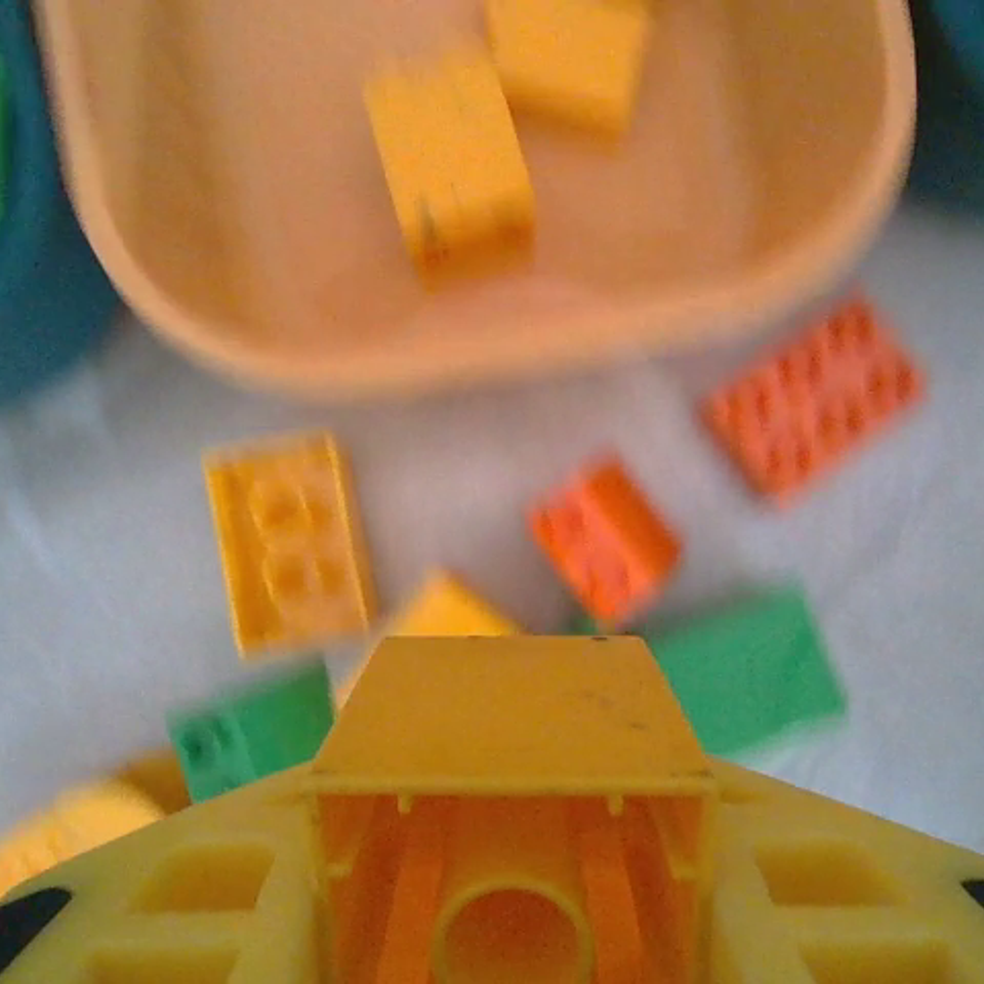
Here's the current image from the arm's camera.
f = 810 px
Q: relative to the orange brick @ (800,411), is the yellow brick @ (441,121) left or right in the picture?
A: left
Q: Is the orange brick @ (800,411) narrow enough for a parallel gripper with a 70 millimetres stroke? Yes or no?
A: Yes.
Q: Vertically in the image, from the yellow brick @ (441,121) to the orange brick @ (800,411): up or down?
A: down
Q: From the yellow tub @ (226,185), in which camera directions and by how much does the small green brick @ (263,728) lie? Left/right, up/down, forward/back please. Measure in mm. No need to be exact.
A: 18 to the right; 136 down; 26 back
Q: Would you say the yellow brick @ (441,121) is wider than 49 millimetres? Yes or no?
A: No.
